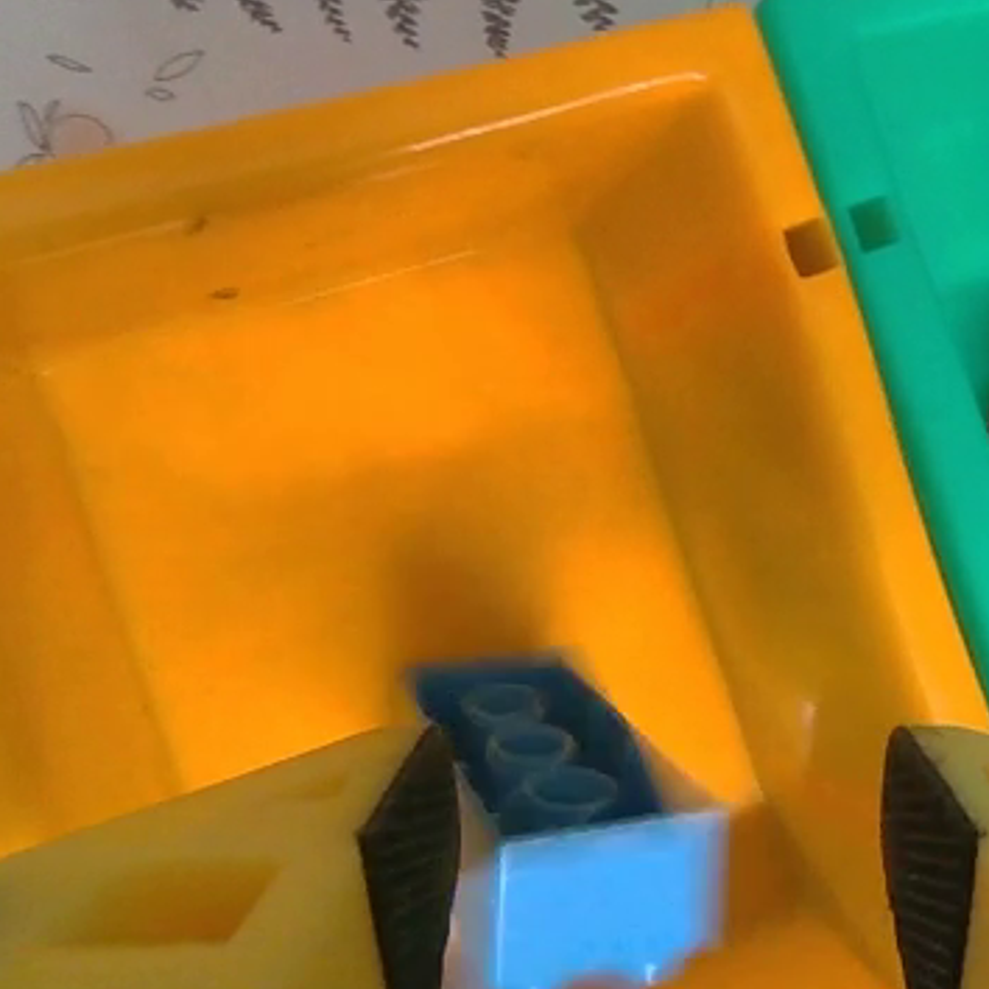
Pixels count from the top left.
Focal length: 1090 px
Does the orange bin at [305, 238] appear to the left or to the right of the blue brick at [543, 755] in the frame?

left

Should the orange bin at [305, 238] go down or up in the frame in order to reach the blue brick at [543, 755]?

down

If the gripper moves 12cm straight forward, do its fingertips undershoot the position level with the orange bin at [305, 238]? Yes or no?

no

